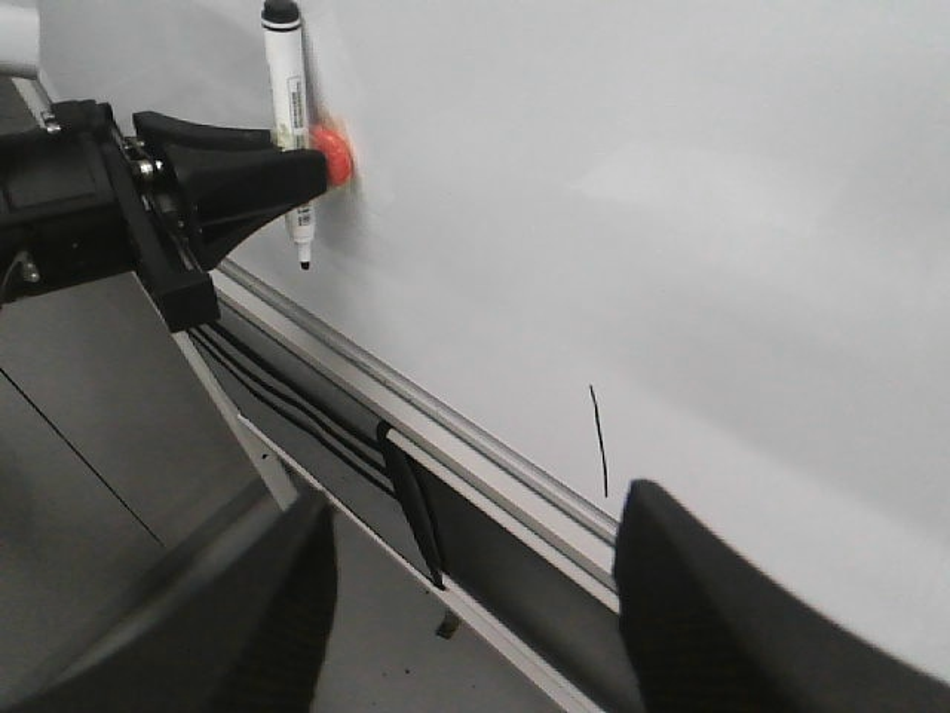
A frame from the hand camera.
Query: Depth reading at the whiteboard at 677,207?
A: 15 cm
B: 34 cm
C: 10 cm
D: 23 cm
Result: D
Query: Say whether I should move up or down, in my camera's view, to point at the whiteboard at 677,207.
A: up
B: down
Result: A
Query: Determine whether the whiteboard at 677,207 is positioned to the right of the gripper in the frame.
A: No
B: Yes
Result: B
